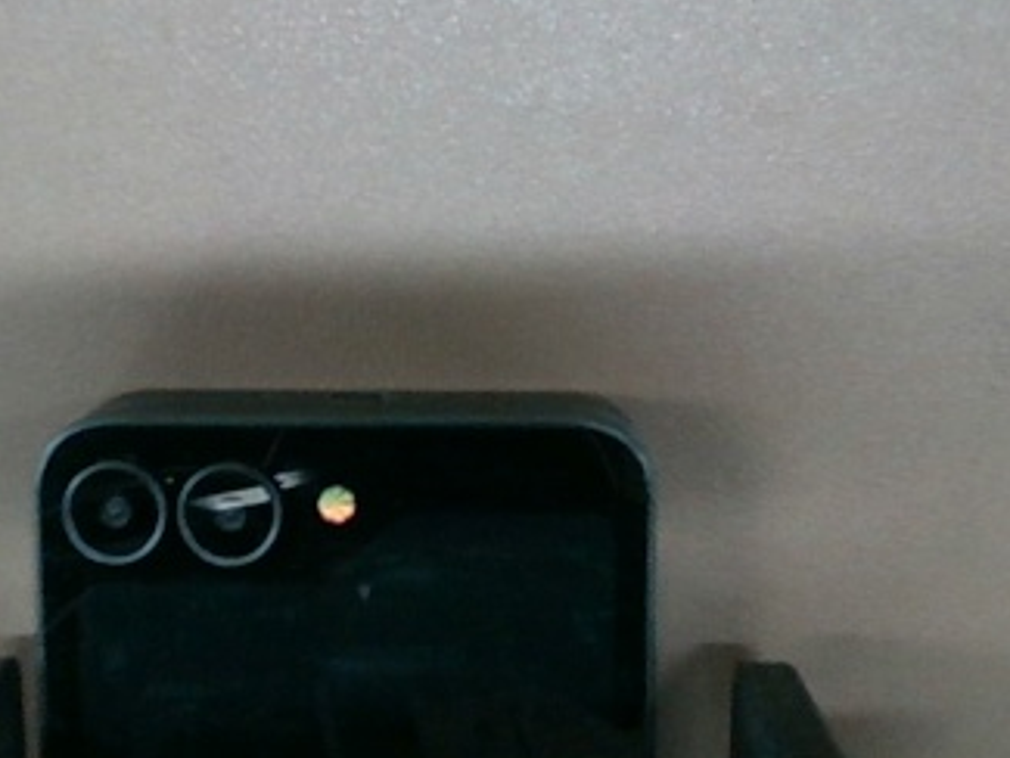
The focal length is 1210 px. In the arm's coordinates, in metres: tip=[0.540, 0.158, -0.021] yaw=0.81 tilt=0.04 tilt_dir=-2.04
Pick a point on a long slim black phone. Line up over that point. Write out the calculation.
Long slim black phone: pixel (352, 622)
Spot straight below the gripper: (378, 689)
Gap right in the image ≈ 0.001 m
Gap up in the image ≈ 0.022 m
Image right, in the arm's axes = (cos(yaw), sin(yaw)) = (cos(0.81), sin(0.81)) = (0.689, 0.724)
Image up, in the arm's axes = (-sin(yaw), cos(yaw)) = (-0.724, 0.689)
Move = gap right × image right + gap up × image up = 0.001 × (0.689, 0.724) + 0.022 × (-0.724, 0.689) = (-0.015, 0.016) m
Goal = tip + move = (0.540, 0.158) + (-0.015, 0.016) = (0.525, 0.174) m
Distance to move = √((-0.015)² + 0.016²) = 0.022 m
Lined up before moving (within 0.02 m)? 0.022 ≥ 0.02, so no
